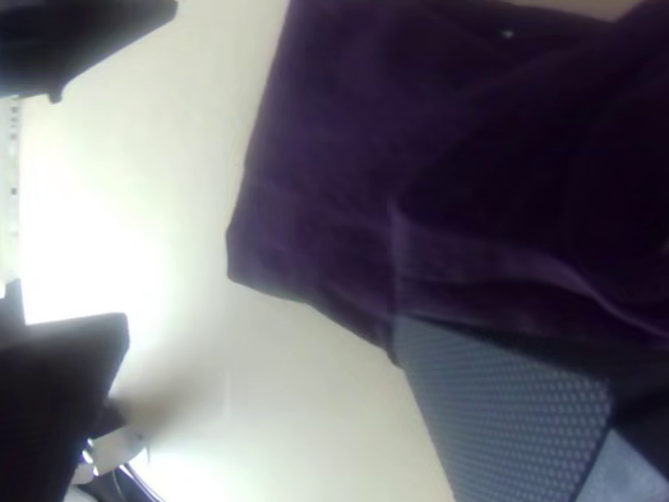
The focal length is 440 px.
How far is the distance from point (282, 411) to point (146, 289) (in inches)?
6.53

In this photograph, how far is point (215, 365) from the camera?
0.34 metres

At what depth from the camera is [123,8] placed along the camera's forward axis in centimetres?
15.4

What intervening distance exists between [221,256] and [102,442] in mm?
275

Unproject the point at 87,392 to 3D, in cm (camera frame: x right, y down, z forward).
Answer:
(-5.1, 3.2, 7.9)

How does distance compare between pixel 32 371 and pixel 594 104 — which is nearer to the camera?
pixel 32 371

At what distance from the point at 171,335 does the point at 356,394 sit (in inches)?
7.01

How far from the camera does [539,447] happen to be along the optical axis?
0.06 meters

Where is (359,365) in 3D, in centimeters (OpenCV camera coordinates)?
(1.7, 7.2, 27.1)

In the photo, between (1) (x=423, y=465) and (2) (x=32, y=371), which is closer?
(2) (x=32, y=371)

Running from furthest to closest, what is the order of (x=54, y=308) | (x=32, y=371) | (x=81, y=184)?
(x=54, y=308) > (x=81, y=184) > (x=32, y=371)

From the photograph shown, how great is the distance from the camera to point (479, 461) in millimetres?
74

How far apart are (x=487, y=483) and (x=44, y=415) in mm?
83

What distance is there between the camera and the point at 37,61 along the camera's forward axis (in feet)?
0.42

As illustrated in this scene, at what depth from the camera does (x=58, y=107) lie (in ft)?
1.32

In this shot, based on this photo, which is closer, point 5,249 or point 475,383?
point 475,383

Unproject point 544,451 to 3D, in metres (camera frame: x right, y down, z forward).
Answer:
(0.034, 0.031, 0.058)

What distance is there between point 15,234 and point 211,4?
0.47 meters

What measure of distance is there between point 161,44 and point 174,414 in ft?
1.11

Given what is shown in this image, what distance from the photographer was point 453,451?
0.08 meters

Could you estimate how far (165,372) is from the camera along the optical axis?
37.7 centimetres

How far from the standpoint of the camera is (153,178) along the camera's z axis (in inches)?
13.18

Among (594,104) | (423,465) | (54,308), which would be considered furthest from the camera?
(54,308)
